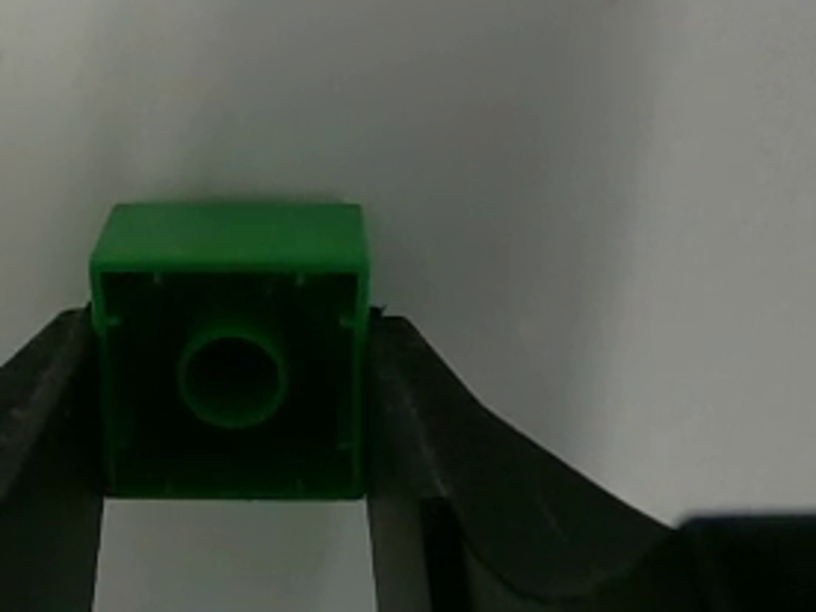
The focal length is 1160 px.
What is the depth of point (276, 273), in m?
0.137
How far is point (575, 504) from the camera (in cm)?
8.5
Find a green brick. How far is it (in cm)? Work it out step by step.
Pixel: (232, 291)
Opposite edges: (229, 199), (229, 498)
Apparent size = 498 - 199 = 299 px
Real size ≈ 3.7 cm
Depth = focal length * real size / apparent size = 1160 * 3.7 / 299 = 14.4 cm
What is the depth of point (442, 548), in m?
0.079
